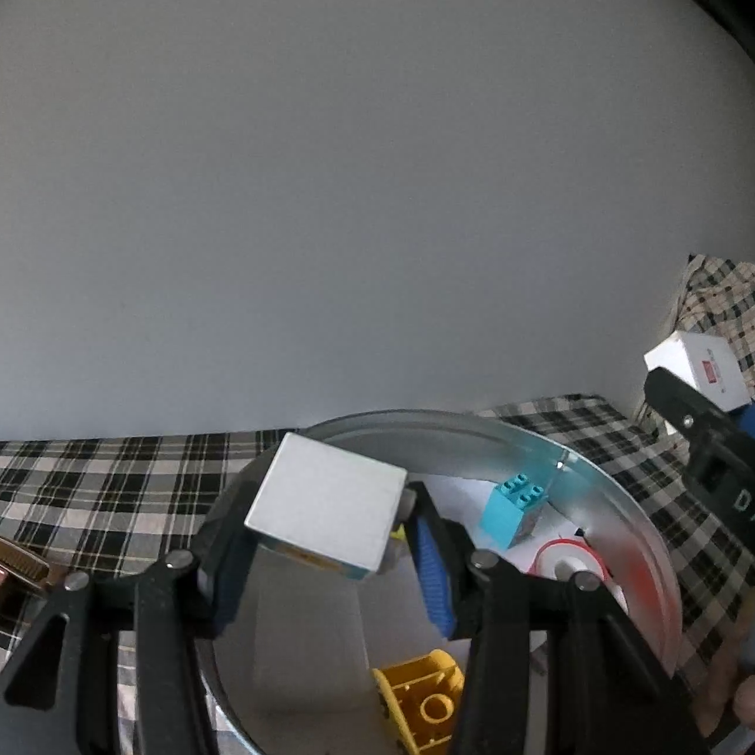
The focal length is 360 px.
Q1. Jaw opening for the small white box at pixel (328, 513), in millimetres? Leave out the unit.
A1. 38

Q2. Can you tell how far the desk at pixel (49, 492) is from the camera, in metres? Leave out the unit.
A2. 0.242

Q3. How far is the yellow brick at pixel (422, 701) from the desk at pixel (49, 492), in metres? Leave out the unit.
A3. 0.322

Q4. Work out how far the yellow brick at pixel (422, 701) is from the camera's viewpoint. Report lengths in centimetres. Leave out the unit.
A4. 10.2

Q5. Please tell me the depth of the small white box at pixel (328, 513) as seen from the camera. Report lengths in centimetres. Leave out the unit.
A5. 9.2

